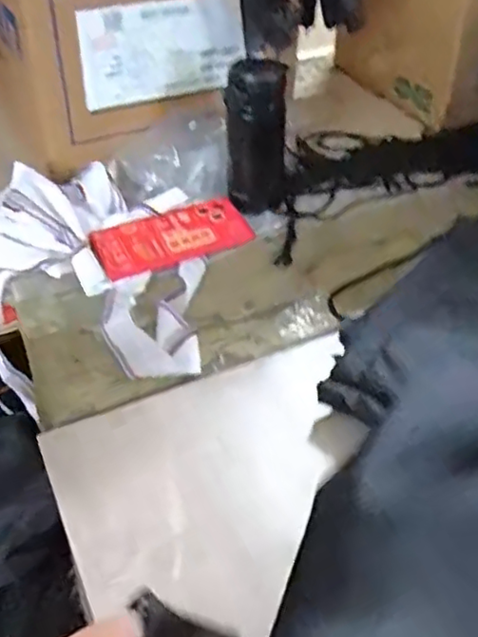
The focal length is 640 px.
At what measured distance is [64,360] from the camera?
0.555 m

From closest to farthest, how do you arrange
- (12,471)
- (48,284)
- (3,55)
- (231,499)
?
(231,499) → (48,284) → (12,471) → (3,55)

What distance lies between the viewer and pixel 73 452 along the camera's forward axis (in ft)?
1.562

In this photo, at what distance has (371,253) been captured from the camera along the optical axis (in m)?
0.675

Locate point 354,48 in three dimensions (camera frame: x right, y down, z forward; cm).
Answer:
(17.3, -40.4, 96.1)

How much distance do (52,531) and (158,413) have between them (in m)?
0.348

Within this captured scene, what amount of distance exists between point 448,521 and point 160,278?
0.452 m

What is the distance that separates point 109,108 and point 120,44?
73 mm

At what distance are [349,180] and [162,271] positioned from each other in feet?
0.976

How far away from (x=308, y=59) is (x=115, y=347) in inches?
26.79

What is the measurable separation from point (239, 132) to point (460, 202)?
0.869ft

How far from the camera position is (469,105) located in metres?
0.821

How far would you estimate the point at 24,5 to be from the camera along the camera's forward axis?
0.722 m

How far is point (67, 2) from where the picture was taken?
1.997 feet

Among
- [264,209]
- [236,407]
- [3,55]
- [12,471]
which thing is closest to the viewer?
[236,407]

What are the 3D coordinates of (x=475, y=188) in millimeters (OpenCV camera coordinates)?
(279, -154, 769)

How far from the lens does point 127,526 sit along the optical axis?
16.95 inches

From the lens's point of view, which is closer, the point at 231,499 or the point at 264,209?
the point at 231,499

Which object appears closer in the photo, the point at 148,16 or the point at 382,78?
the point at 148,16

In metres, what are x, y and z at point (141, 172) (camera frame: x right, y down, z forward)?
(-0.107, -0.160, 0.696)

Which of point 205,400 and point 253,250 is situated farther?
point 253,250

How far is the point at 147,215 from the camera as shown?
69.2 cm

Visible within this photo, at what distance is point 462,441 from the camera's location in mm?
227
